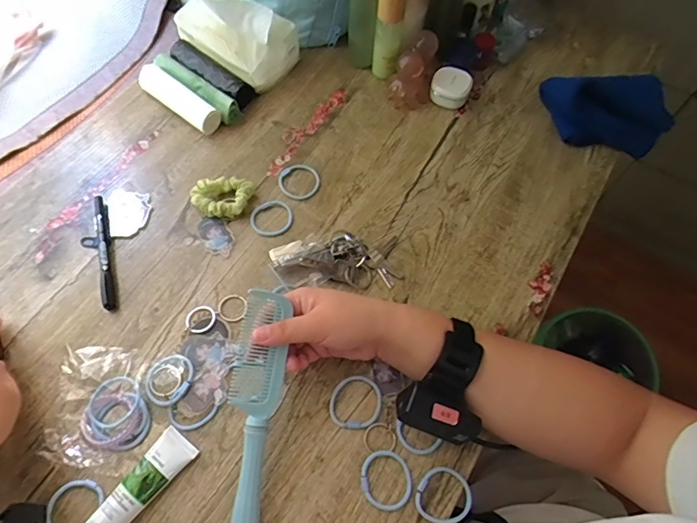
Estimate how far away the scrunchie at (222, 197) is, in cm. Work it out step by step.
Opposite edges: (189, 193), (254, 193)
Physical size ≈ 7.5 cm
Size in the image = 254 − 189 = 65 px
Focal length ≈ 470 px
Depth = focal length × physical size ÷ size in the image = 470 × 7.5 ÷ 65 = 54.2 cm
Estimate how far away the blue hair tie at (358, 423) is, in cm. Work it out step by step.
Opposite edges: (355, 375), (355, 430)
Physical size ≈ 5.3 cm
Size in the image = 430 − 375 = 55 px
Depth = focal length × physical size ÷ size in the image = 470 × 5.3 ÷ 55 = 45.3 cm
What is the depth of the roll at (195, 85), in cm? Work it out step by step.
Opposite edges: (161, 53), (238, 119)
Physical size ≈ 13.4 cm
Size in the image = √((238 − 161)² + (119 − 53)²) = 101 px
Depth = focal length × physical size ÷ size in the image = 470 × 13.4 ÷ 101 = 62.4 cm
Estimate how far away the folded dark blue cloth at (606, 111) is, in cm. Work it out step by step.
Opposite edges: (552, 120), (673, 116)
Physical size ≈ 15.1 cm
Size in the image = √((673 − 552)² + (120 − 116)²) = 121 px
Depth = focal length × physical size ÷ size in the image = 470 × 15.1 ÷ 121 = 58.7 cm
